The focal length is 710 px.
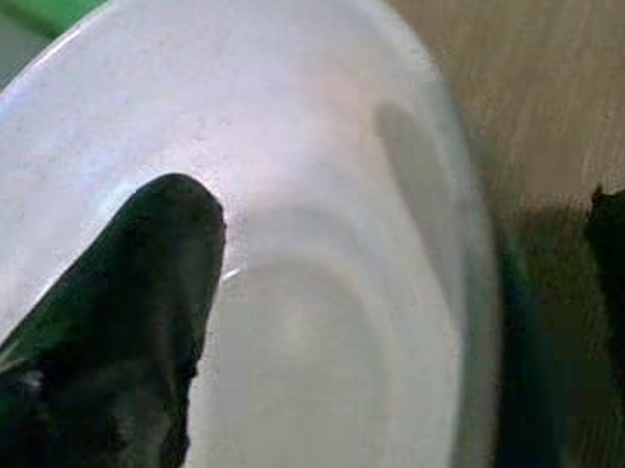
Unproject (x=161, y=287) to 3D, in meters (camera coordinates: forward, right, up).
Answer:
(0.080, -0.017, -0.006)

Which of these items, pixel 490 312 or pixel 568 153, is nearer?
pixel 490 312

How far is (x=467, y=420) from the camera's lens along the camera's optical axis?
0.08 metres

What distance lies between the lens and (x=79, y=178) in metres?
0.19

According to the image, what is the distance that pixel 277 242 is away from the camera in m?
0.17

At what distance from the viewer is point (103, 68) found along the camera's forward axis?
17.3 centimetres

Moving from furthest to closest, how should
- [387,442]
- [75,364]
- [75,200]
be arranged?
1. [75,200]
2. [387,442]
3. [75,364]

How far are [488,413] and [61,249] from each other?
14.0 cm

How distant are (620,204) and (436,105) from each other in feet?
0.09

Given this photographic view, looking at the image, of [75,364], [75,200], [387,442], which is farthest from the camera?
[75,200]

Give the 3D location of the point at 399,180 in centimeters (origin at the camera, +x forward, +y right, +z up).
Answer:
(13.3, 1.7, 1.0)

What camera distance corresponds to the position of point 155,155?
7.08 inches

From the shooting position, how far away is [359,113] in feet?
0.45

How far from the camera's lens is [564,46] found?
0.16 meters

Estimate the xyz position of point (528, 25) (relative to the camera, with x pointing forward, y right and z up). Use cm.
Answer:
(16.7, 5.3, 5.2)

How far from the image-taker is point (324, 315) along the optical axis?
0.15 metres

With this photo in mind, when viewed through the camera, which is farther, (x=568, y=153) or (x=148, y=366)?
(x=568, y=153)

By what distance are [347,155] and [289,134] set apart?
0.062 ft

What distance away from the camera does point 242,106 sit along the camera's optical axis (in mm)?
165

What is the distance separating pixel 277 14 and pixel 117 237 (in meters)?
0.07

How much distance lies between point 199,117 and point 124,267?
100 mm

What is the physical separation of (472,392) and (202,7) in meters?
0.11

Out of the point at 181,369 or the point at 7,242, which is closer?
the point at 181,369
